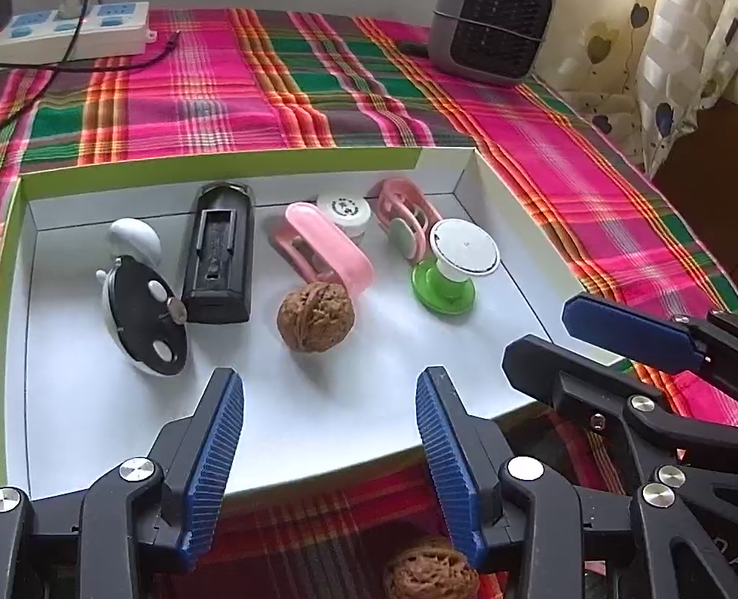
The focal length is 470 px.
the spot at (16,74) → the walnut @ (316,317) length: 32.4 cm
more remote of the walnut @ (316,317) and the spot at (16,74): the spot at (16,74)
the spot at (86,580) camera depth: 4.9 cm
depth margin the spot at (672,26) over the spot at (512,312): 21.0 cm
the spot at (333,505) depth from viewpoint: 15.2 cm
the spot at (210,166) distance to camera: 19.6 cm
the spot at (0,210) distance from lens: 17.9 cm
